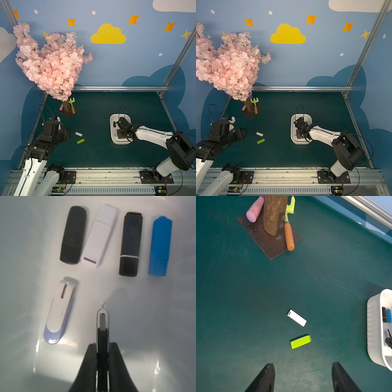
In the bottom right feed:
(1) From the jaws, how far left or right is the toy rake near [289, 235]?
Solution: It's 4.4 cm left.
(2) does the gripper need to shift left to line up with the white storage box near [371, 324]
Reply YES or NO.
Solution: NO
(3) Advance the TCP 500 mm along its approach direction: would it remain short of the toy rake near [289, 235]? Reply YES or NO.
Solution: NO
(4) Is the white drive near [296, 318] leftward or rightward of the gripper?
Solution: Left, no doubt.
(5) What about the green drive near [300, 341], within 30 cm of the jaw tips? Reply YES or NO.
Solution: YES
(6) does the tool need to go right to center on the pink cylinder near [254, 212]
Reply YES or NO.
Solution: NO
